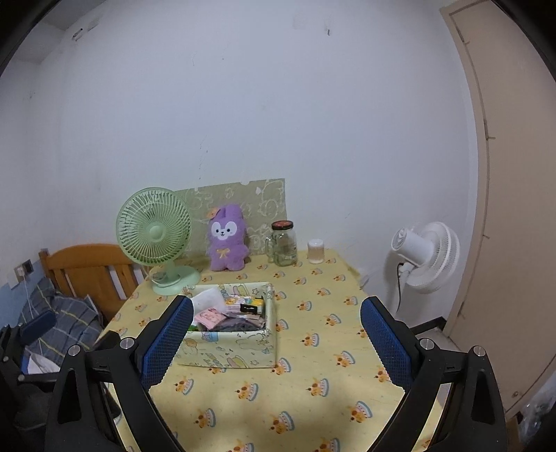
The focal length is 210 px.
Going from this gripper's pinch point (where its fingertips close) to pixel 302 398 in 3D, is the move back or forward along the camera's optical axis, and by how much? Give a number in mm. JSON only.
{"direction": "forward", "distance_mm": 140}

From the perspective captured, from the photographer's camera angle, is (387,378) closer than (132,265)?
Yes

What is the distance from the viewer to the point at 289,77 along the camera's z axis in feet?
2.011

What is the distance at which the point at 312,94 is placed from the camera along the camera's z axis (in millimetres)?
641

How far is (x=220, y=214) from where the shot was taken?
725 mm

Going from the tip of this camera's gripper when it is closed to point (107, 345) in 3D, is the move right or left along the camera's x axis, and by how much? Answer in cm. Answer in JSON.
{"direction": "left", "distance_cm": 16.3}

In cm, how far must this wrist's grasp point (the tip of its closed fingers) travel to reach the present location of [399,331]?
7.5

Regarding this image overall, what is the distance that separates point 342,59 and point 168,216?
0.836 metres

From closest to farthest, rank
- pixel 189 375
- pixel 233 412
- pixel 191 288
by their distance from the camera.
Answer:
1. pixel 233 412
2. pixel 189 375
3. pixel 191 288

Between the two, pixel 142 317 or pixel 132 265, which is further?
pixel 132 265

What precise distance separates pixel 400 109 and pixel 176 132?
2.933 feet

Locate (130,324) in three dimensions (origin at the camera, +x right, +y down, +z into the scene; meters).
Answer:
(-0.388, 0.230, 0.440)

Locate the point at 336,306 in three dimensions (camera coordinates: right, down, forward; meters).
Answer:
(0.146, 0.165, 0.488)

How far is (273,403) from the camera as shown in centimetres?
26.4

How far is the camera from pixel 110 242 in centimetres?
75.5

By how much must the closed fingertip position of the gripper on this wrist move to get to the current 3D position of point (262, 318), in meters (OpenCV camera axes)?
(-0.028, 0.123, 0.275)

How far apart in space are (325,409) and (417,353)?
28.4cm

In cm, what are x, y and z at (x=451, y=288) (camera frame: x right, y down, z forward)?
(109.7, 31.2, 98.6)

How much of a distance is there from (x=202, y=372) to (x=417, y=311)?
1230 millimetres

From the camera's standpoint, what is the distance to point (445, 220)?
84.0 centimetres

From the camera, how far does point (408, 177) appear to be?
2.498ft

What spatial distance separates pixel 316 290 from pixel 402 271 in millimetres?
405

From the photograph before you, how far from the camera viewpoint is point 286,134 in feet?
2.259

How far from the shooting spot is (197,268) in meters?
0.741

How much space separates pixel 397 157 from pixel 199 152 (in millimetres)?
774

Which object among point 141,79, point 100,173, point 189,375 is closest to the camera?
point 189,375

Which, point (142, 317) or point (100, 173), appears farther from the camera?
point (100, 173)
